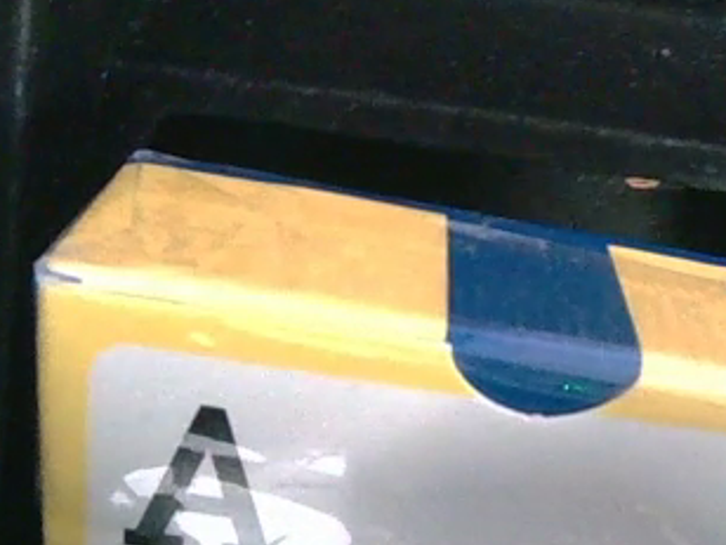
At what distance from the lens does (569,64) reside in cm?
10.3

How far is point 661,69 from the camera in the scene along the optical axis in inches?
4.06

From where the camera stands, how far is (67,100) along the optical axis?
0.09m

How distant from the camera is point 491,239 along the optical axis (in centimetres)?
7.0

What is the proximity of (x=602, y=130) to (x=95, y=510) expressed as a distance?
0.06 meters

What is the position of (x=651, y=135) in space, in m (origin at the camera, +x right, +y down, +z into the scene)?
(0.030, -0.014, 0.094)

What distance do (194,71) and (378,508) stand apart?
0.05 meters

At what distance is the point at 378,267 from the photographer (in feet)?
0.21

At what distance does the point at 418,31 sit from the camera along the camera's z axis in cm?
10.4

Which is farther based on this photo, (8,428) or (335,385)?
(8,428)

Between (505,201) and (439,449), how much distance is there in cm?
4.9

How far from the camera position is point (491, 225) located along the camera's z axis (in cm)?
7.1

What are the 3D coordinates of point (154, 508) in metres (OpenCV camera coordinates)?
(-0.014, 0.016, 0.065)

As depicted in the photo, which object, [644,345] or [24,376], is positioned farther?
[24,376]

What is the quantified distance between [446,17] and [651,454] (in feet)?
0.20

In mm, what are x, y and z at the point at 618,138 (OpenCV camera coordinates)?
(26, -14, 94)

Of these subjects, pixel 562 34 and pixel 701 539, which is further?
pixel 562 34

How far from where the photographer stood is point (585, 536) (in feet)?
0.21

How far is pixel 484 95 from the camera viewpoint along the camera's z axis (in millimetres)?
98

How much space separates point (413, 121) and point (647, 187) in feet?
0.10
